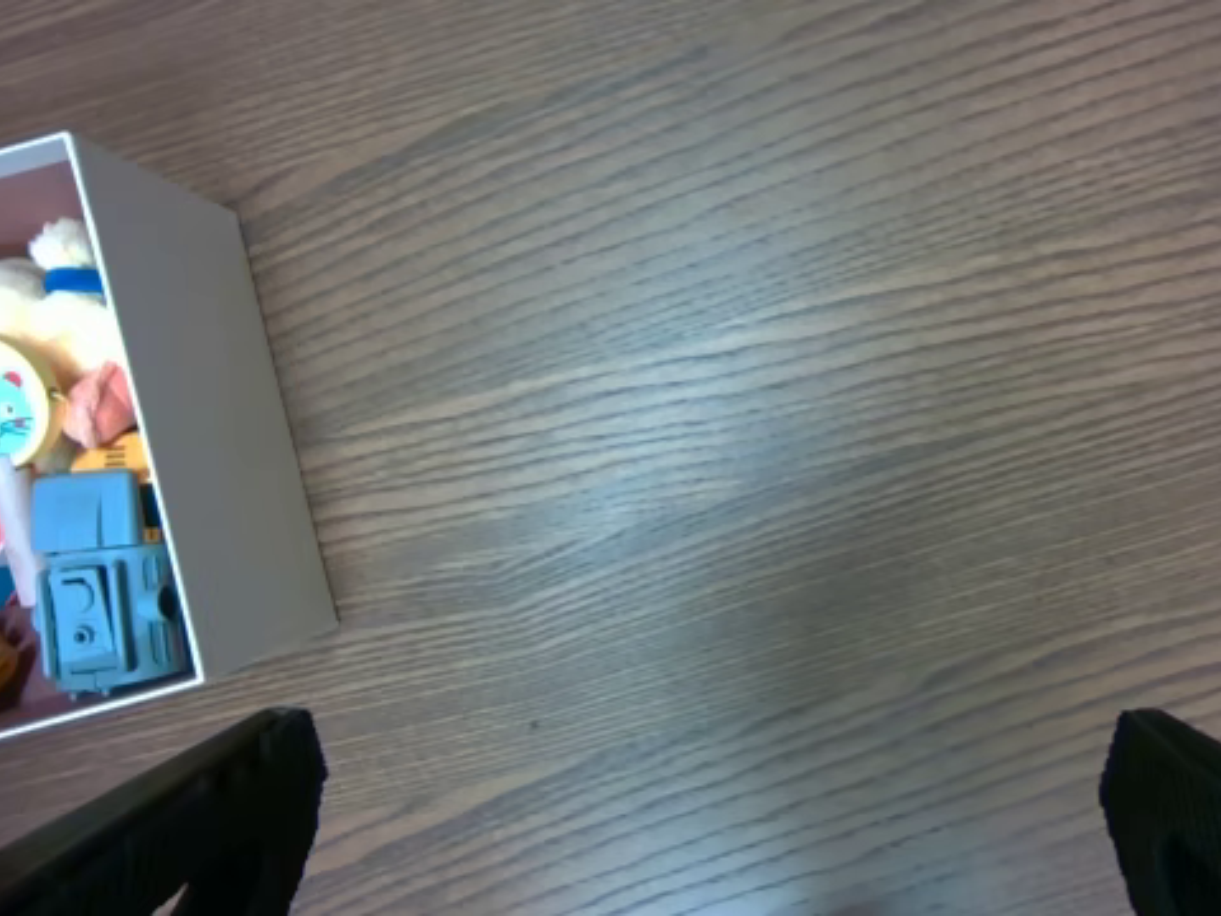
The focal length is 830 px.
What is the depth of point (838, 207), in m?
0.35
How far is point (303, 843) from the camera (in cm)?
9.3
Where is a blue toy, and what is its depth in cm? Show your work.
Pixel: (105, 614)
Endpoints: (79, 474), (121, 686)
Span in the image = √((121 − 79)² + (686 − 474)²) = 216 px
Actual span ≈ 7.8 cm
Distance = focal length × actual span ÷ span in the image = 830 × 7.8 ÷ 216 = 30.0 cm
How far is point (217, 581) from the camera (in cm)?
28.5
